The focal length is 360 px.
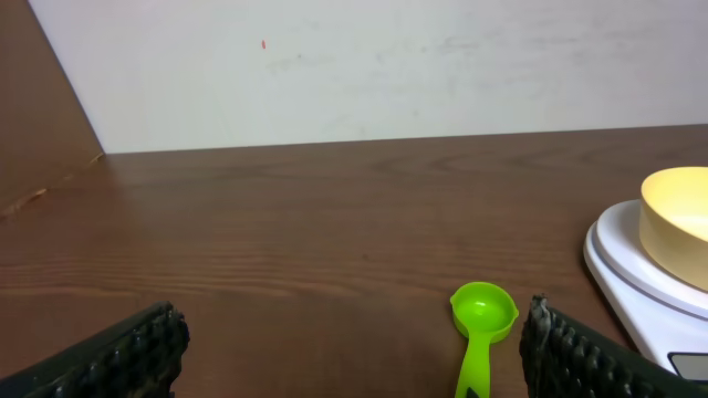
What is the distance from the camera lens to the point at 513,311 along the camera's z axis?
10.46 inches

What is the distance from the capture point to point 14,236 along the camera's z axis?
0.46 m

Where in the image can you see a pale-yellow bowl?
(676,216)

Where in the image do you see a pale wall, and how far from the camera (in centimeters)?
(365, 66), 55.1 centimeters

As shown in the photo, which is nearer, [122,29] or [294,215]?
[294,215]

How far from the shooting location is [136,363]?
0.258 ft

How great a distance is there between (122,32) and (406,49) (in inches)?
17.41

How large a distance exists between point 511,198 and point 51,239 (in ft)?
1.86

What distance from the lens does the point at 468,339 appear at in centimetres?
26.3

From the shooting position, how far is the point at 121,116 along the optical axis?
0.63 meters

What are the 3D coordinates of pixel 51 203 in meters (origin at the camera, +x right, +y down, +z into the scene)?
(-0.448, 0.006, 0.522)

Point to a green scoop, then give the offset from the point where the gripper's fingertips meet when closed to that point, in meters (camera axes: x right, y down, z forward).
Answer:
[482,325], offset (0.097, 0.062, 0.176)

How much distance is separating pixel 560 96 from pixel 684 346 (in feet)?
1.39

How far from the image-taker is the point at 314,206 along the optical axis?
17.79 inches

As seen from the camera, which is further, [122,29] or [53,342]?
[122,29]

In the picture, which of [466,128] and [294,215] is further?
[466,128]

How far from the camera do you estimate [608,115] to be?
560 mm

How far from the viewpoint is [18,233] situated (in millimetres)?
461

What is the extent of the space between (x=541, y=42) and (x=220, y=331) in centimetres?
55.1

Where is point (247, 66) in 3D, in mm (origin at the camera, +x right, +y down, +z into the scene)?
(-173, -210, 565)
